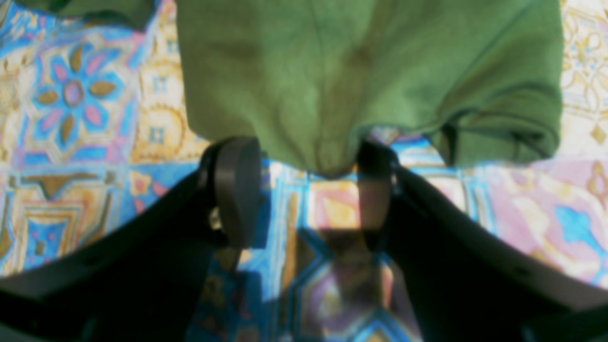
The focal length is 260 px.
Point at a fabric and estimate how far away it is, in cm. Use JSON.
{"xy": [311, 70], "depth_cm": 12.6}
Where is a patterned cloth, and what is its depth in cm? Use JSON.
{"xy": [102, 146], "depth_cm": 14.1}
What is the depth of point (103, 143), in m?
0.141
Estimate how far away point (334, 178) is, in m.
0.117
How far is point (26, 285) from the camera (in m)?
0.044
